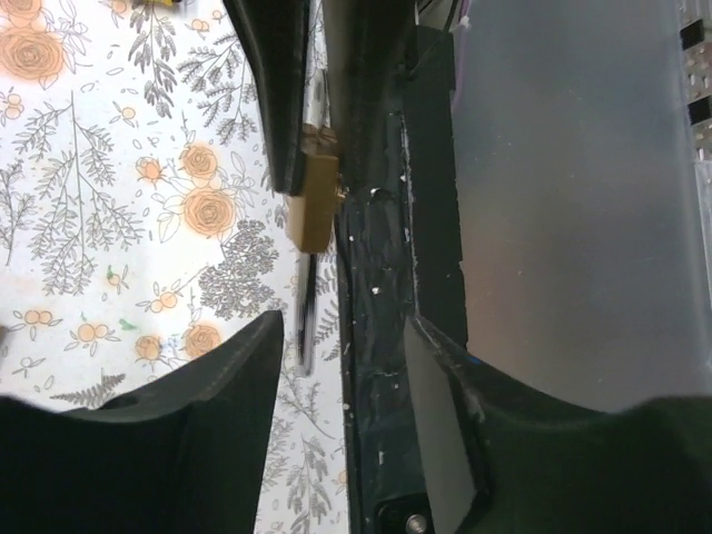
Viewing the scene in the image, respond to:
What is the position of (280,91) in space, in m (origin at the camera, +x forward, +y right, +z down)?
(0.086, -0.013, -0.035)

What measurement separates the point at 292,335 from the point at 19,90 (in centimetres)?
27.5

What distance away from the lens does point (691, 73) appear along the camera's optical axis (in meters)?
0.60

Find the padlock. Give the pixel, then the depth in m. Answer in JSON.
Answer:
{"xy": [314, 205], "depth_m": 0.108}

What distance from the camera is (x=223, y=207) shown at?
36.0 cm

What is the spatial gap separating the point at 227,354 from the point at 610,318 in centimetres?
52.0

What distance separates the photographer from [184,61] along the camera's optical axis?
0.36 metres

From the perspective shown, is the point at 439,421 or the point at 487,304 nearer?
the point at 439,421

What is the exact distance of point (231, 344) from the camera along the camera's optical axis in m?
0.11

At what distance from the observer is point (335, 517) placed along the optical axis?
0.37 m

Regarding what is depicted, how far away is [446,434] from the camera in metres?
0.09

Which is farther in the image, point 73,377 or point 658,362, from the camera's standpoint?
point 658,362

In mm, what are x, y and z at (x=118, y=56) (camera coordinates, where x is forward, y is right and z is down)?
(343, -182, -171)

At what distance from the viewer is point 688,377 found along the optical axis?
1.759 feet

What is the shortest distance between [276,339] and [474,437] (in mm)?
81

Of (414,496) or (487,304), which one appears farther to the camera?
(487,304)

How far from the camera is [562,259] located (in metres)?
0.48

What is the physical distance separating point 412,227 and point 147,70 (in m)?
0.26
